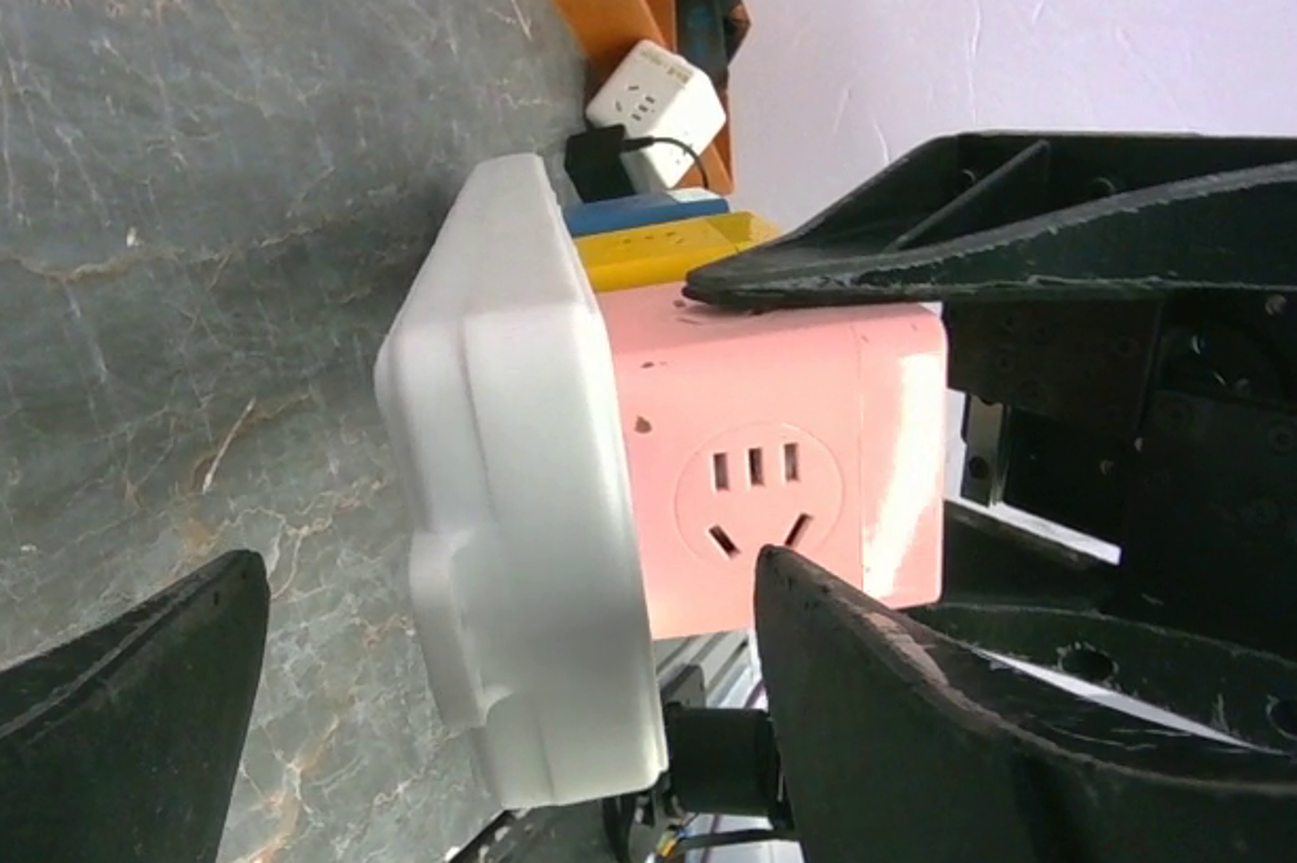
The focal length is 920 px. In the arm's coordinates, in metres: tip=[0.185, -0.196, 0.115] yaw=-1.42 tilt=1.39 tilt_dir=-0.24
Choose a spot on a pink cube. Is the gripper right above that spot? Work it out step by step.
Pink cube: at (786, 400)
Spot straight below the gripper: (44, 603)
Offset right in the picture ~ 0.023 m
Offset up in the picture ~ 0.029 m
Picture right, in the arm's axes = (cos(yaw), sin(yaw)) = (cos(-1.42), sin(-1.42)) = (0.150, -0.989)
Picture up, in the arm's axes = (-sin(yaw), cos(yaw)) = (0.989, 0.150)
Move = offset right * picture right + offset up * picture up = 0.023 * (0.150, -0.989) + 0.029 * (0.989, 0.150) = (0.032, -0.018) m
Target = tip + move = (0.185, -0.196) + (0.032, -0.018) = (0.217, -0.214) m
Distance to move = sqrt(0.032**2 + (-0.018)**2) = 0.037 m
Lined up (within 0.02 m)? 0.037 >= 0.02, so no
